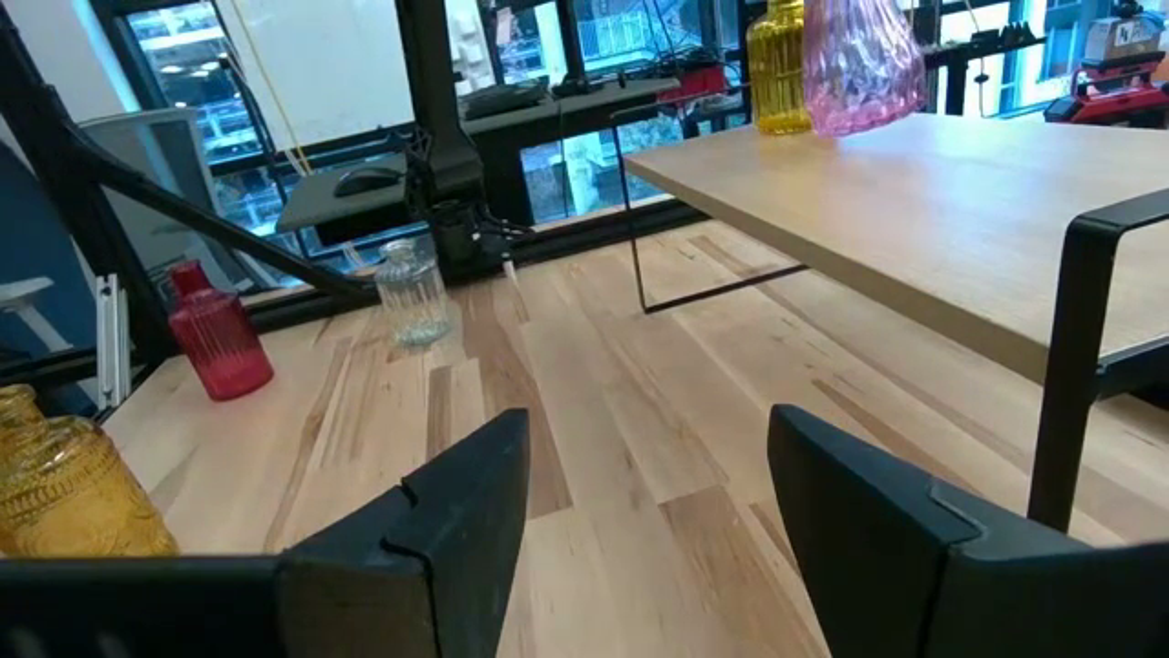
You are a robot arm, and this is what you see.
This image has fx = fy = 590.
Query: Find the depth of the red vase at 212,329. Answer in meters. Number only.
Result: 0.530
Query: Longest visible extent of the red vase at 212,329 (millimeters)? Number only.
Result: 128
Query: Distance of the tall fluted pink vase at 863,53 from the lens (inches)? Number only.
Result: 13.2
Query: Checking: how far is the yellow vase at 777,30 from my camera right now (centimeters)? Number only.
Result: 41.6
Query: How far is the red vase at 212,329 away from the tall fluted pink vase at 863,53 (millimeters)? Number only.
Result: 558
